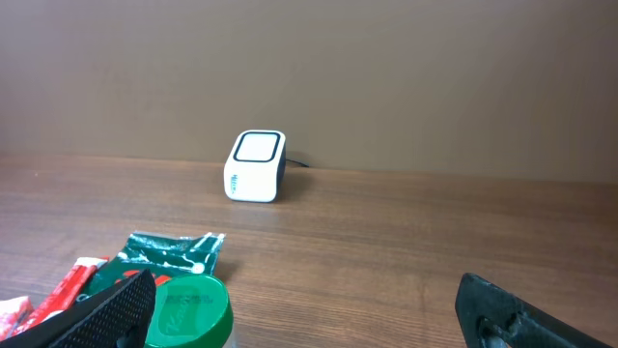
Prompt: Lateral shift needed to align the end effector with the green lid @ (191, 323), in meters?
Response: left: 0.079 m

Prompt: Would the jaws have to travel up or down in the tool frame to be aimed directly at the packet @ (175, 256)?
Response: down

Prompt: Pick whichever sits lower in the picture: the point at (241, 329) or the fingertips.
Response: the point at (241, 329)

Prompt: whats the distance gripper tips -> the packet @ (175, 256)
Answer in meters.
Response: about 0.319 m

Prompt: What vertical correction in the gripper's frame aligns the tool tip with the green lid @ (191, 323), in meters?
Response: down: 0.112 m

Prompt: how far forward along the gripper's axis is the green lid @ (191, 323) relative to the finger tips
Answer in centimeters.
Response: about 7.9 cm

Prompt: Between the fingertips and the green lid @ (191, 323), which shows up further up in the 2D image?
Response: the fingertips

